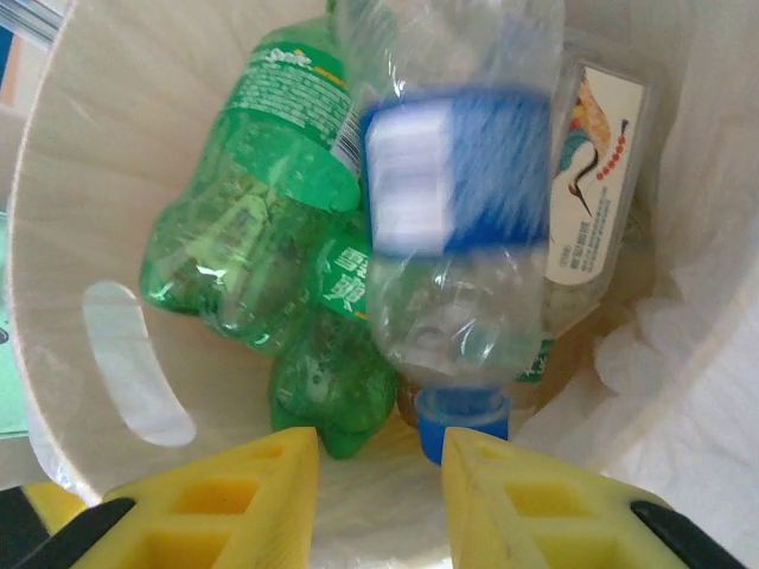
[INFO] the green bottle at column 233, row 245 - width (cm): 5.6
[INFO] deeper of the green bottle at column 233, row 245 and the cream-white bin at column 144, row 71: cream-white bin
[INFO] length of the green bottle at column 233, row 245 (cm): 10.0
